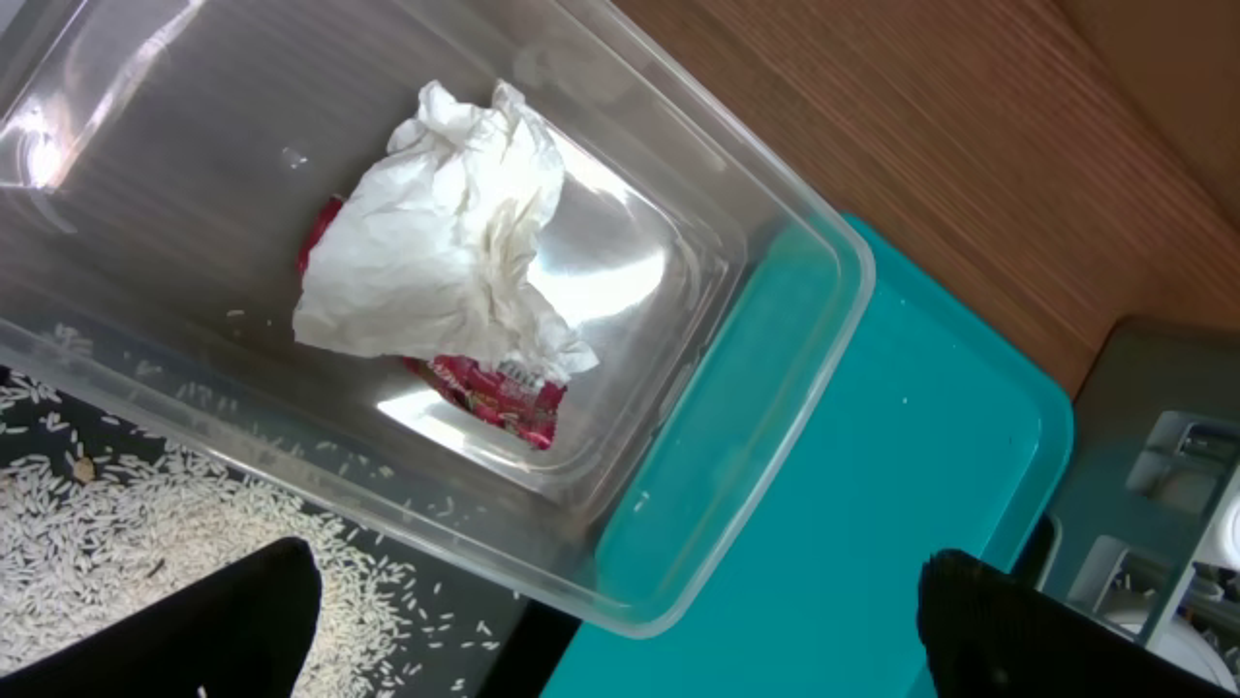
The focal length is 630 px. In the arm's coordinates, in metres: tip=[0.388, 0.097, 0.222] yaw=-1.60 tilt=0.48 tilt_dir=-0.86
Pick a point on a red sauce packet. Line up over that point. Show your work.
Red sauce packet: at (500, 396)
Going straight down, the gripper lands at: (467, 373)
Error right in the picture ≈ 0.014 m
Error up in the picture ≈ -0.012 m
Picture right, in the arm's axes = (cos(yaw), sin(yaw)) = (cos(-1.60), sin(-1.60)) = (-0.029, -1.000)
Picture up, in the arm's axes = (-sin(yaw), cos(yaw)) = (1.000, -0.029)
Move = error right × picture right + error up × picture up = 0.014 × (-0.029, -1.000) + (-0.012) × (1.000, -0.029) = (-0.012, -0.014) m
New position = tip + move = (0.388, 0.097) + (-0.012, -0.014) = (0.376, 0.083) m
Length of the move = √((-0.012)² + (-0.014)²) = 0.018 m
Lined up already (within 0.02 m)? 0.018 < 0.02, so yes
